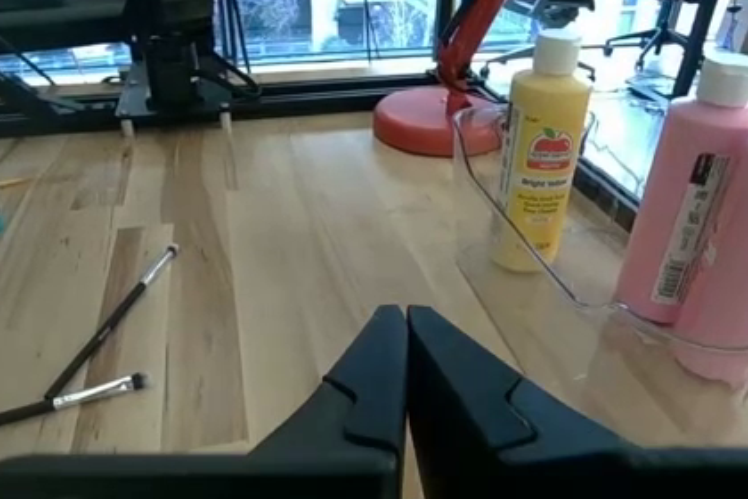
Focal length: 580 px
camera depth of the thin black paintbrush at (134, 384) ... 32.3 cm
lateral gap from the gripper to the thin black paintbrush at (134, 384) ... left 13.6 cm
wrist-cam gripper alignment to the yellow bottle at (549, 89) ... right 10.6 cm; up 1.1 cm
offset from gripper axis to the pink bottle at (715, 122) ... right 17.8 cm; up 0.1 cm
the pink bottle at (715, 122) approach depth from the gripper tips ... 20.7 cm
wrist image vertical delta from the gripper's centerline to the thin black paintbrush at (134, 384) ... down 14.0 cm
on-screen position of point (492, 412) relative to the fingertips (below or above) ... below
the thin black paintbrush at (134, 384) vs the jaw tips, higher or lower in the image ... lower
